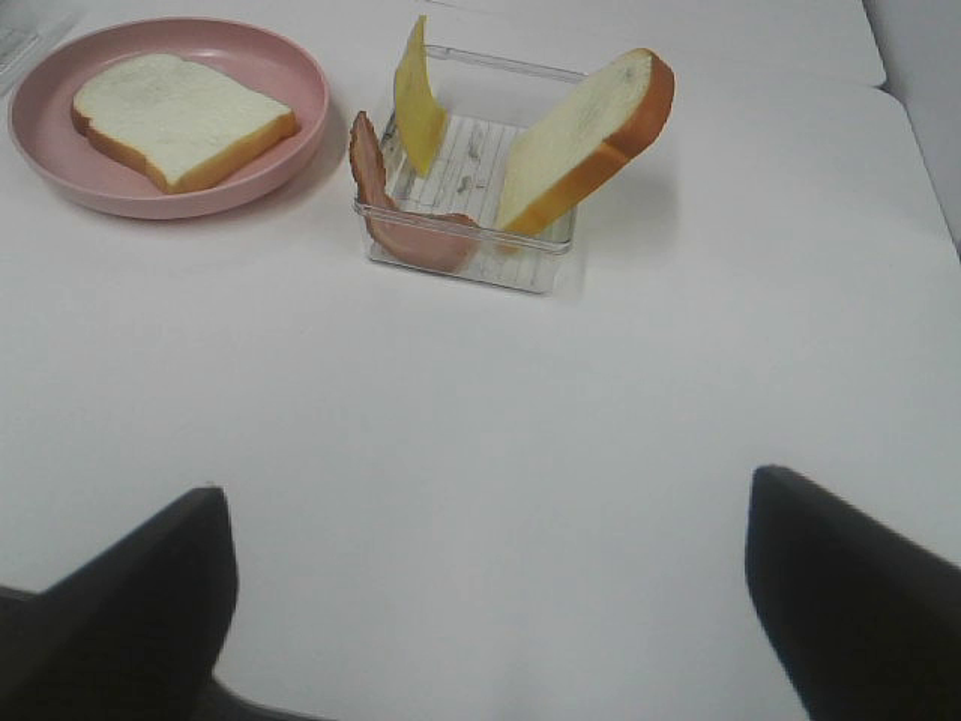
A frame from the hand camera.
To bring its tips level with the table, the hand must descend 232 mm.
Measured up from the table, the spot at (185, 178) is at 21 mm.
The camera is 345 mm above the table.
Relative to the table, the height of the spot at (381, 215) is 40 mm.
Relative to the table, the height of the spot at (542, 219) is 37 mm.
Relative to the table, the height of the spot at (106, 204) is 19 mm.
